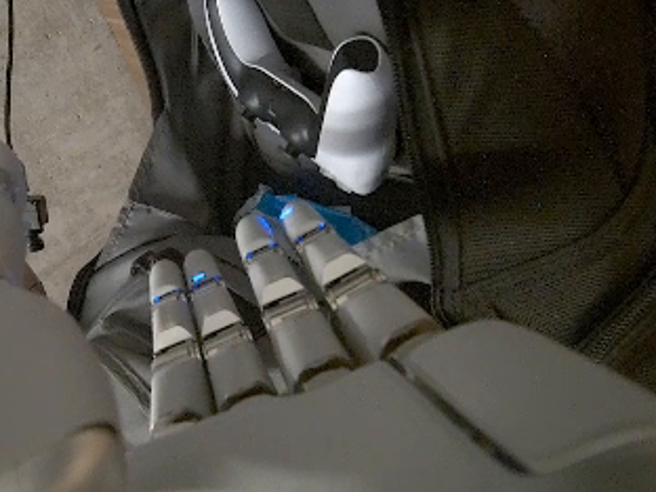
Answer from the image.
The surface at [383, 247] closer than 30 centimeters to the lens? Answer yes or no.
yes
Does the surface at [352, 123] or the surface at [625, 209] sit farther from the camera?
the surface at [352, 123]
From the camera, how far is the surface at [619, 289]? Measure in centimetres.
about 21.5 centimeters
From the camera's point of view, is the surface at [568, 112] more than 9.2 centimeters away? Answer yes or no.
yes
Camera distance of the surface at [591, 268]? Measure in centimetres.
about 21.0 centimeters
